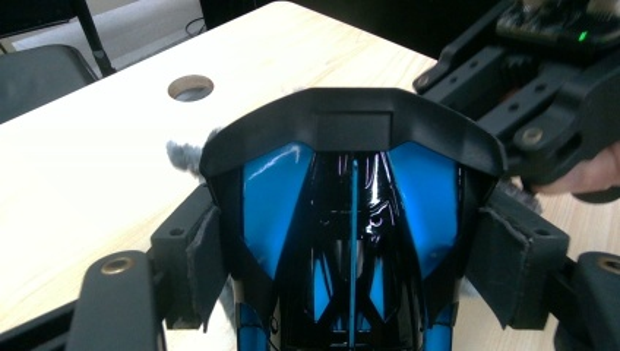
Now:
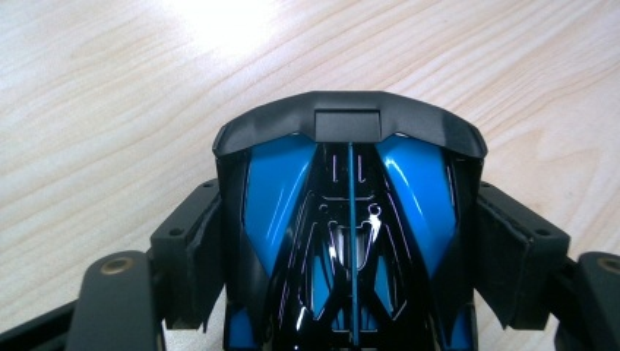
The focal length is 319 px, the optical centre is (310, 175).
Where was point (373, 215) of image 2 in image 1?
moved
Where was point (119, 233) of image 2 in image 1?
out of view
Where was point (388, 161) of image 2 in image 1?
moved
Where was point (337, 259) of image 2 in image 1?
moved
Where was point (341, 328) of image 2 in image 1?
moved
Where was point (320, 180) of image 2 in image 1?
moved
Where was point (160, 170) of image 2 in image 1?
out of view
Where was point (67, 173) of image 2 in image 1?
out of view
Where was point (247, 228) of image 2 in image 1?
moved
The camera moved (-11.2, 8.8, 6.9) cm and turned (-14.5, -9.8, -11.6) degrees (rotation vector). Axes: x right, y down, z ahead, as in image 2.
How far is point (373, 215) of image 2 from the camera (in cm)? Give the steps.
In image 1: it moved, so can't triangulate
Estimated depth ≈ 7.3 cm
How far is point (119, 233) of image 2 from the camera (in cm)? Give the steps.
In image 1: out of view, so can't triangulate
Estimated depth ≈ 12.1 cm
